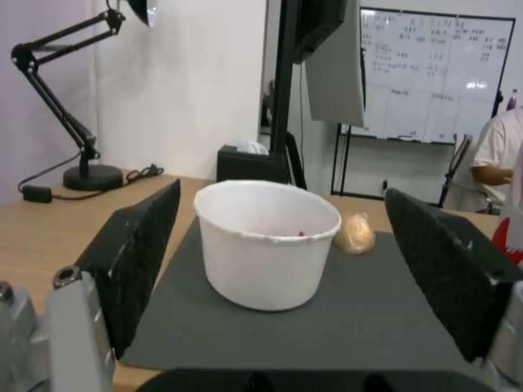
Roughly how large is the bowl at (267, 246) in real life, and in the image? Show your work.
Actual span ~ 18.4 cm
Opposite edges: (198, 220), (324, 267)
Span in the image = sqrt((324 - 198)**2 + (267 - 220)**2) = 134 px
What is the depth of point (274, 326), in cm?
33.6
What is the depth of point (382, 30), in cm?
270.1
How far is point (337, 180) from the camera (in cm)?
318.4
